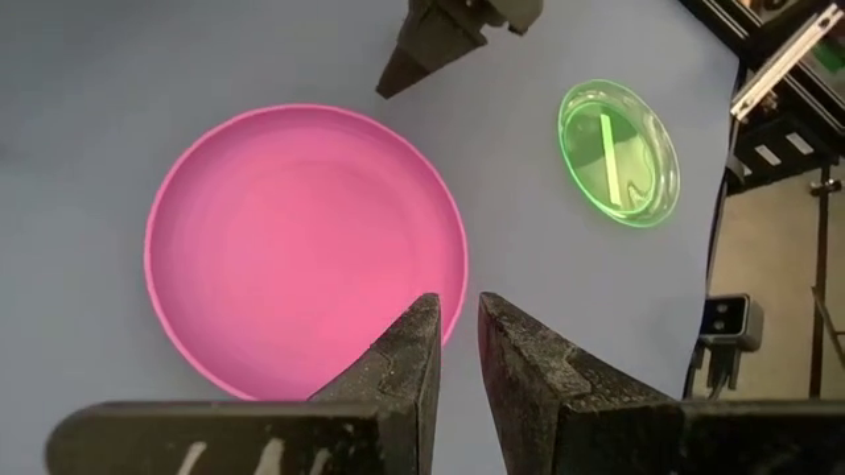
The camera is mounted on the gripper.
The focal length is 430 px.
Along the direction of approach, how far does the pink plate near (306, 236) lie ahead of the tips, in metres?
around 0.16 m
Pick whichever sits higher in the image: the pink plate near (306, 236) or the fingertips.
the pink plate near (306, 236)
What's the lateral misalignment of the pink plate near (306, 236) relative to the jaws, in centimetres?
left: 9 cm
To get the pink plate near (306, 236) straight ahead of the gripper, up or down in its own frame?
down
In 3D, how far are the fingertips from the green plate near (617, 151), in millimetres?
around 375 mm
